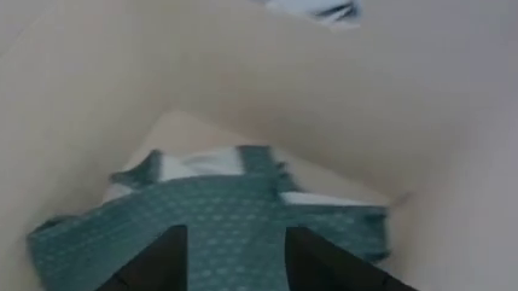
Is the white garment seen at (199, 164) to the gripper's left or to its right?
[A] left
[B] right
A

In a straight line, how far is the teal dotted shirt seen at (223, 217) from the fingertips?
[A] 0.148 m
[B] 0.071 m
A

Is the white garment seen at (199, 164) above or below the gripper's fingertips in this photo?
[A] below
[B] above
B

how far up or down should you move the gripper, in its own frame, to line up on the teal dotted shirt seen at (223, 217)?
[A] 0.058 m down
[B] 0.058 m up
A

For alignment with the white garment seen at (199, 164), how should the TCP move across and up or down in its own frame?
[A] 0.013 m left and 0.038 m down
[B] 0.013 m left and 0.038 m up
A

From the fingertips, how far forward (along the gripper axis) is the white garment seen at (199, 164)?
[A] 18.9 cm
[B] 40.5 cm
A

